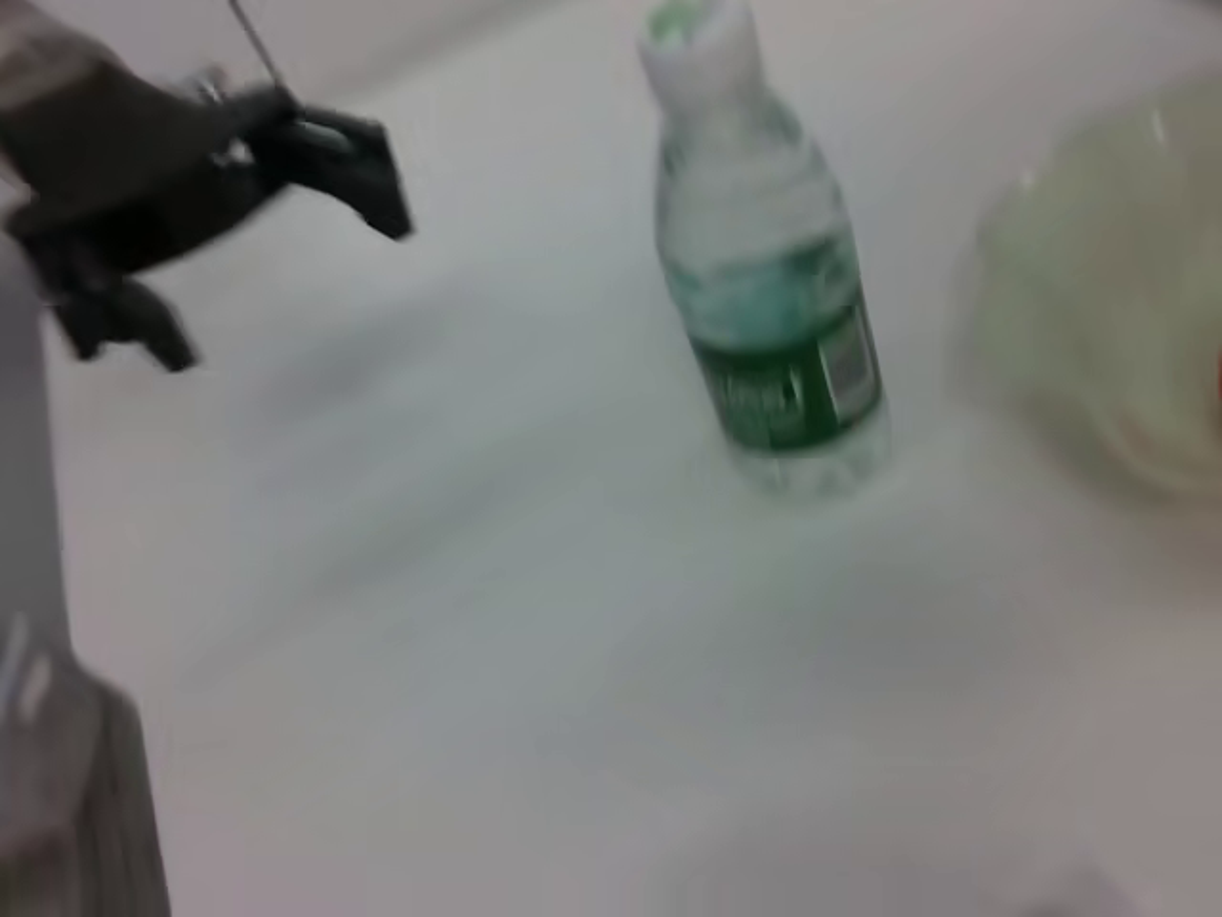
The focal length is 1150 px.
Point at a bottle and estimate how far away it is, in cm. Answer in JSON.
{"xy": [776, 314], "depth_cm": 35.4}
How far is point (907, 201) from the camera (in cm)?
50.1
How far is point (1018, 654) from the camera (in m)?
0.344
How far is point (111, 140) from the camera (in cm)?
38.8
